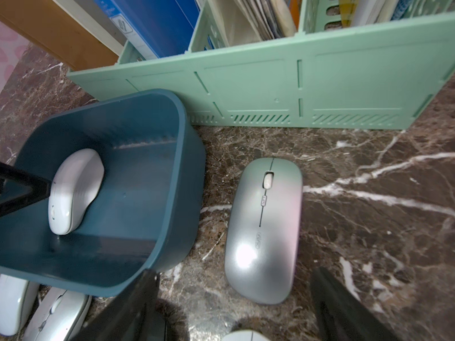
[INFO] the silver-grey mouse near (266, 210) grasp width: 6 cm
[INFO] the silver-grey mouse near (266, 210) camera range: 15 cm
